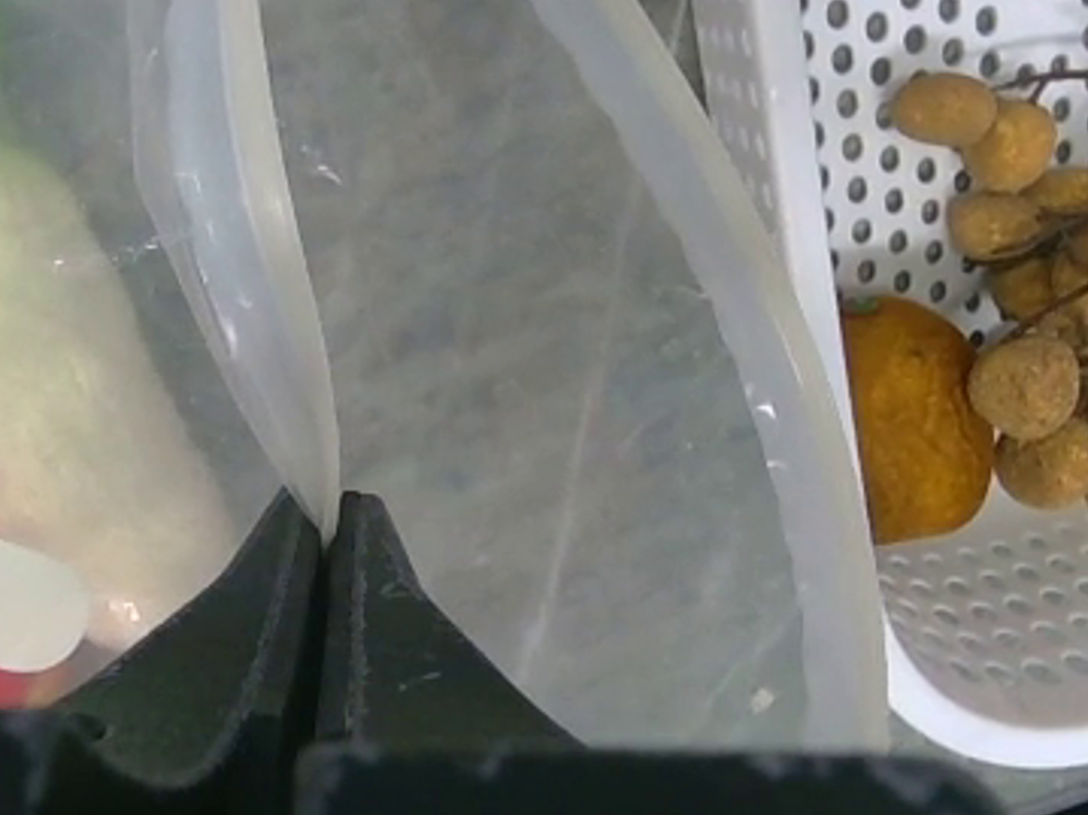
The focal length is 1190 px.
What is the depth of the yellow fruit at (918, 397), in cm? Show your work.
True span ≈ 6.1 cm
Edge pixels: (904, 302), (939, 533)
Apparent span = sqrt((939 - 904)^2 + (533 - 302)^2) = 234 px
Depth = focal length * true span / apparent span = 1190 * 6.1 / 234 = 31.0 cm
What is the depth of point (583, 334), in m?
0.327
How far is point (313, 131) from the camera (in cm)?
29.8
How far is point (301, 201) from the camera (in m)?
0.303
